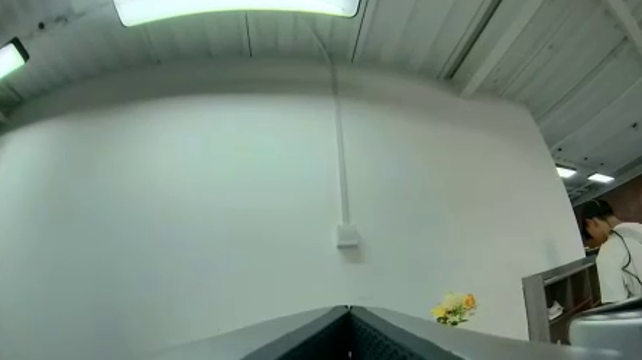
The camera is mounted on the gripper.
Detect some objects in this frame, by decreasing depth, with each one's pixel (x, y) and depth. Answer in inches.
- white wall socket: [347, 234]; 35.4 in
- yellow flower bouquet: [454, 310]; 24.7 in

